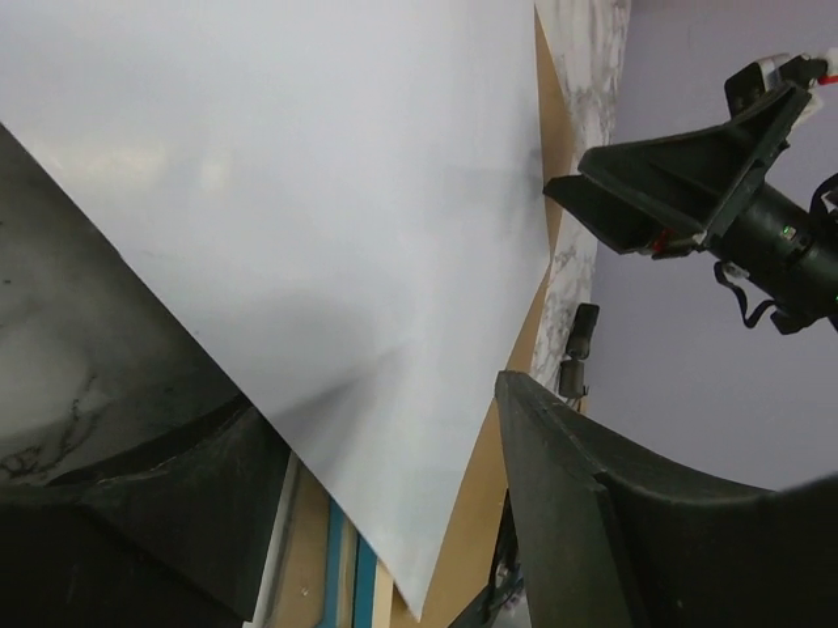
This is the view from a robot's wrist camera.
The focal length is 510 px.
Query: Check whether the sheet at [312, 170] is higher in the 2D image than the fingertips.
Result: yes
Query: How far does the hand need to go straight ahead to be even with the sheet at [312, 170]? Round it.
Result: 6 cm
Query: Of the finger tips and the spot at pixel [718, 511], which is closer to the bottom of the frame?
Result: the spot at pixel [718, 511]
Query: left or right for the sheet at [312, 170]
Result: left
